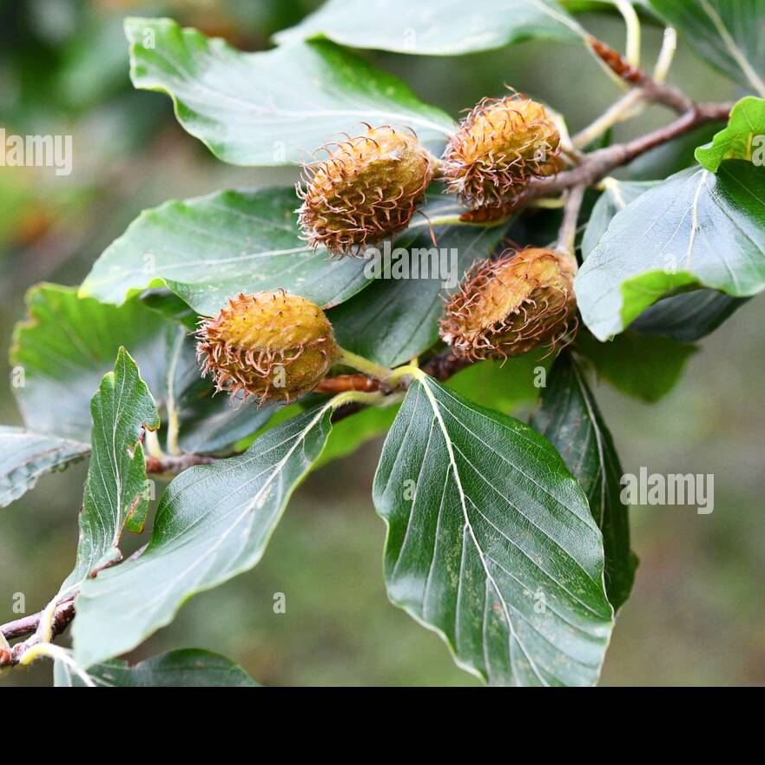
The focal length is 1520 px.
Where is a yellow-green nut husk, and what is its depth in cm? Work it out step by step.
Position in the image: (267, 346)
Opposite edges: (197, 350), (335, 343)
Span in the image = √((335 - 197)² + (350 - 343)²) = 138 px
True span ≈ 2.3 cm
Depth = focal length · true span / span in the image = 1520 · 2.3 / 138 = 25.3 cm
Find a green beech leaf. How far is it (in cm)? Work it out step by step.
Position in the image: (271, 92)
Opposite edges: (132, 69), (451, 126)
Span in the image = √((451 - 132)² + (126 - 69)²) = 324 px
True span ≈ 6.2 cm
Depth = focal length · true span / span in the image = 1520 · 6.2 / 324 = 29.1 cm
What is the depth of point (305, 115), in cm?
29.0
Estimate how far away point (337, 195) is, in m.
0.260
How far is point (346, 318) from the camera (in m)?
0.273
